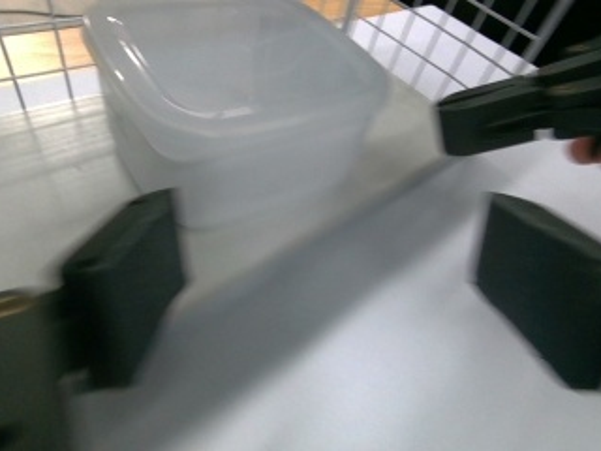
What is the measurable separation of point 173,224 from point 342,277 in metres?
0.135

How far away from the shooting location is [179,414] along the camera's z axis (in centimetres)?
15.7

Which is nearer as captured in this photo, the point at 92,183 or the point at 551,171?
the point at 92,183

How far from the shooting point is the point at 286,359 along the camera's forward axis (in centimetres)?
18.0

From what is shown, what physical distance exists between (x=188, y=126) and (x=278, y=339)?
0.328ft

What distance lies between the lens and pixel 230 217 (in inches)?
7.96

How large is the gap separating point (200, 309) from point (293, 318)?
4.4cm

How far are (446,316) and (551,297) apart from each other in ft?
0.470

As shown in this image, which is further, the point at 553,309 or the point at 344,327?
the point at 344,327

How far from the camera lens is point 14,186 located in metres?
0.189

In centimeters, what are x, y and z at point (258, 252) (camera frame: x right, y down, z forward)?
(-2.0, 1.3, 19.4)

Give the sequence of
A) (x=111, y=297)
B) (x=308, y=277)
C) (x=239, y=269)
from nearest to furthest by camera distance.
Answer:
(x=111, y=297)
(x=239, y=269)
(x=308, y=277)

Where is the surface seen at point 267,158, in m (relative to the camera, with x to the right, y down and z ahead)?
(-0.015, -0.030, 0.183)

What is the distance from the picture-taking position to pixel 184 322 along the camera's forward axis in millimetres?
181

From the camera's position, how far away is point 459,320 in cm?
21.3

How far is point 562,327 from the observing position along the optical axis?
0.245ft

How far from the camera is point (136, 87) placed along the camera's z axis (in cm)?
15.7
